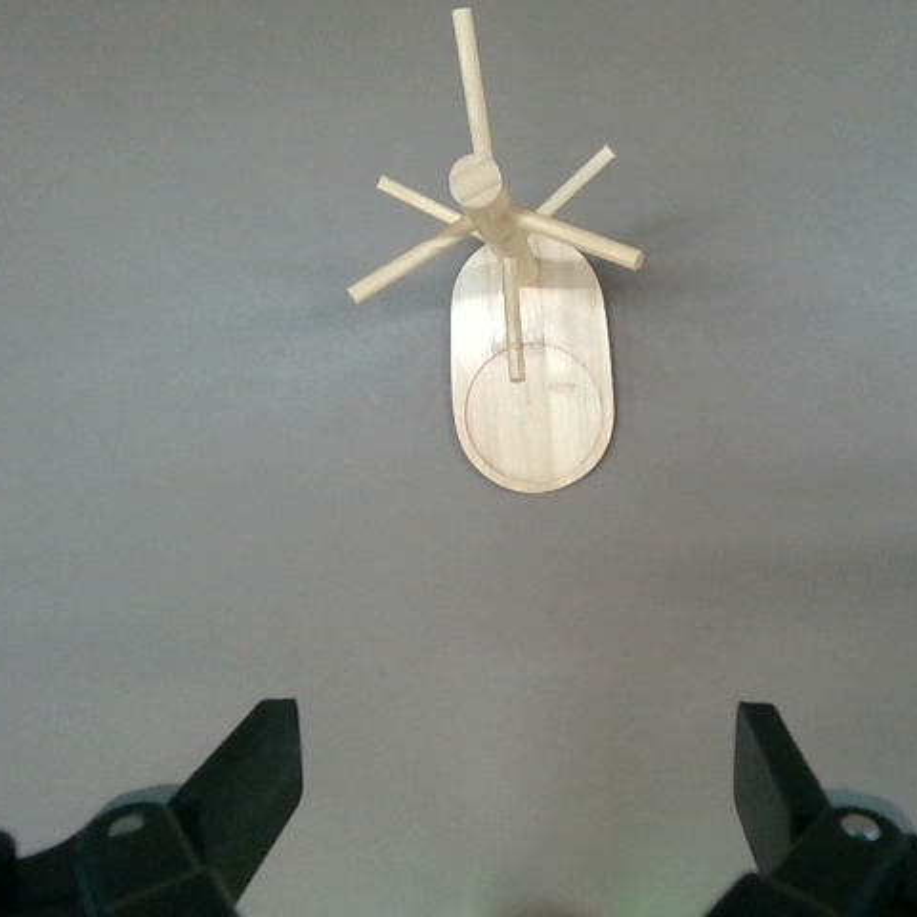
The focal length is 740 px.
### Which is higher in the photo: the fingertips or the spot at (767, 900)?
the fingertips

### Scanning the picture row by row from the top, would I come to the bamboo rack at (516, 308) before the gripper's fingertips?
yes

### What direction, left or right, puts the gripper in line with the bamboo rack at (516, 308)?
left

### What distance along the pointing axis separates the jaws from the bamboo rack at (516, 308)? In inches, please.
approximately 12.9 inches

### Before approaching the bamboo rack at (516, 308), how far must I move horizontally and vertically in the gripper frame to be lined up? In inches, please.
left 0.8 inches / up 5.4 inches

